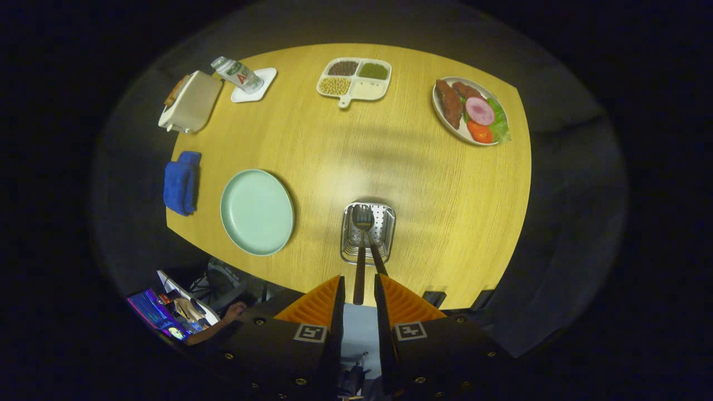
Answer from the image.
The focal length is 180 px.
Q: Which is farther out, the point at column 493, row 102 or the point at column 245, row 254?
A: the point at column 245, row 254
Q: Next, the distance between the point at column 309, row 176 and the point at column 362, row 197. Answer in millimeters. A rough figure will do. Spell it out.
A: one hundred nineteen millimetres
Q: Guess how far the point at column 309, row 176 is from the lens. Answer in millimeters. A rough figure will do. Spell it out.
A: three hundred fifty-five millimetres
Q: Depth to the point at column 431, row 240, please. Answer in millimeters. A rough figure will do. Spell it out.
A: three hundred forty-five millimetres
Q: how far the point at column 431, row 240 from the point at column 245, row 254
Answer in millimeters. A rough figure will do. Spell it out.
A: four hundred forty-two millimetres
Q: Say how far the point at column 493, row 102 is from the point at column 335, row 203. Answer in millimeters. A rough figure will do. Spell it out.
A: four hundred thirty-nine millimetres
